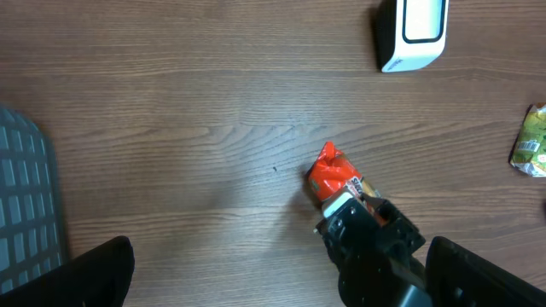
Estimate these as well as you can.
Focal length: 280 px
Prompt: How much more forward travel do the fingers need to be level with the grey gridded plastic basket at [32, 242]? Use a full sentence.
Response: Measured along the approach axis, the fingertips are short of the grey gridded plastic basket at [32, 242] by 14.2 cm.

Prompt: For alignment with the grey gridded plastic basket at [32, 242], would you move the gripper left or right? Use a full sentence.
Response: Horizontally, the grey gridded plastic basket at [32, 242] is offset from the gripper to the left.

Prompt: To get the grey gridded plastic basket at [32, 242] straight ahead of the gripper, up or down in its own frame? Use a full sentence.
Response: In gripper coordinates, pointing straight at the grey gridded plastic basket at [32, 242] requires the gripper to move down.

